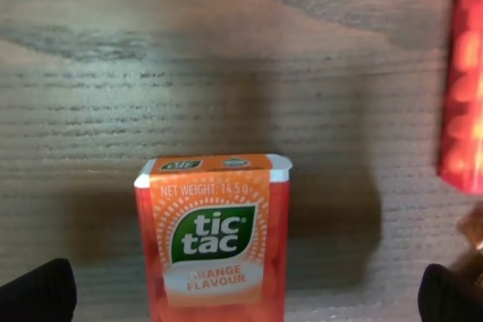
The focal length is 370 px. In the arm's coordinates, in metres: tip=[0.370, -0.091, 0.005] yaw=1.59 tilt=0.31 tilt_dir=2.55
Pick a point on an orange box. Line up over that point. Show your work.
Orange box: at (210, 198)
Going straight down, the gripper lands at: (240, 285)
Offset right in the image ≈ -0.008 m
Offset up in the image ≈ 0.024 m
Image right, in the arm's axes = (cos(yaw), sin(yaw)) = (cos(1.59), sin(1.59)) = (-0.019, 1.000)
Image up, in the arm's axes = (-sin(yaw), cos(yaw)) = (-1.000, -0.019)
Move = offset right × image right + offset up × image up = -0.008 × (-0.019, 1.000) + 0.024 × (-1.000, -0.019) = (-0.024, -0.008) m
Target = tip + move = (0.370, -0.091) + (-0.024, -0.008) = (0.346, -0.099) m
Length of the move = √((-0.024)² + (-0.008)²) = 0.025 m
Already lined up (within 0.02 m)? 0.025 ≥ 0.02, so no
